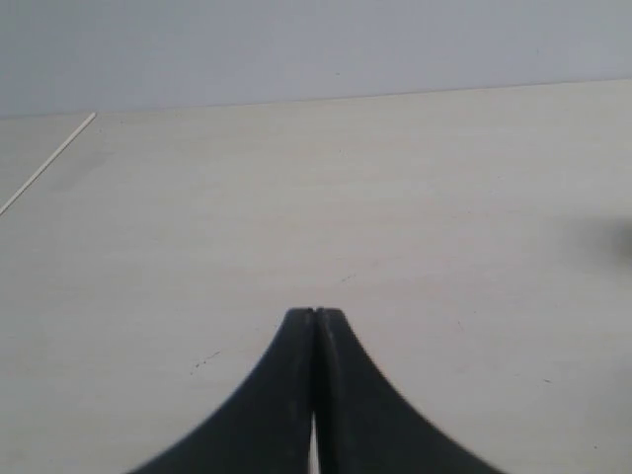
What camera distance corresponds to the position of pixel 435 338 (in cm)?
32.6

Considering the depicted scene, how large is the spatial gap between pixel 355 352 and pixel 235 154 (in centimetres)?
48.1

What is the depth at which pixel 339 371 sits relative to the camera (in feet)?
0.28

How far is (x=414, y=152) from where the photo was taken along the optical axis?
0.52 meters

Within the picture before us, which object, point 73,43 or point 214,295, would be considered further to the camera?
point 73,43

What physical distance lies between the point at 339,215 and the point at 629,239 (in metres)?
0.23

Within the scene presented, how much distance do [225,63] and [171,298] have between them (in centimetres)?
35.6

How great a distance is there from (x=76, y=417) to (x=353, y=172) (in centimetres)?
32.0

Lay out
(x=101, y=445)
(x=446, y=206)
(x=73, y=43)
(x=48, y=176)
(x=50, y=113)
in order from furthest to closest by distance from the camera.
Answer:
(x=50, y=113)
(x=73, y=43)
(x=48, y=176)
(x=446, y=206)
(x=101, y=445)

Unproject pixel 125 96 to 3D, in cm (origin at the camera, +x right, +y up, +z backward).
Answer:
(-25.4, 16.0, -66.1)

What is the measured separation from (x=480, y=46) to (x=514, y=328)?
39.5 centimetres

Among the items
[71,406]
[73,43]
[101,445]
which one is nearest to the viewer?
[101,445]

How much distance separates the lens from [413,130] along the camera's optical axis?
561 mm

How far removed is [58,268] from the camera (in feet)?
1.38

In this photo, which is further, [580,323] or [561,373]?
[580,323]

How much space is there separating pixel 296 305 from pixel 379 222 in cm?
11.7

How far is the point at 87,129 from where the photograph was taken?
0.64m

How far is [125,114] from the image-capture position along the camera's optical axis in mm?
677

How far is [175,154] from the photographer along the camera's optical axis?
0.57 m

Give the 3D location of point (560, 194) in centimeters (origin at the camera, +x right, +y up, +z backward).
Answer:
(22.1, 1.9, -44.1)

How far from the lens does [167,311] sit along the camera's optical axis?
367 mm

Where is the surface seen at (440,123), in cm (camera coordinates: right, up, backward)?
(14.8, 10.6, -56.9)

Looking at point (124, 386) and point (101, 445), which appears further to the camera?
point (124, 386)
